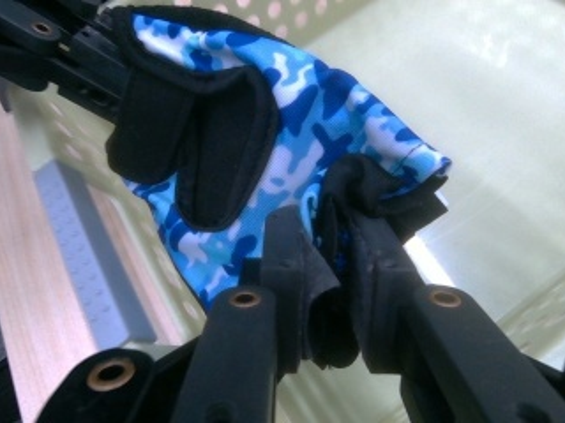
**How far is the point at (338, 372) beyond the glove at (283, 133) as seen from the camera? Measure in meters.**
0.074 m

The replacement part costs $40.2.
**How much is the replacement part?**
The replacement part costs $40.2.

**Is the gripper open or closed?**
The gripper is closed on some fabric.

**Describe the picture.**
A black gripper pinches a blue camouflage fabric item with black trim, which looks like a glove, over a pale plastic basket with holes in its side.

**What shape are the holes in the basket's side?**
The holes are round.

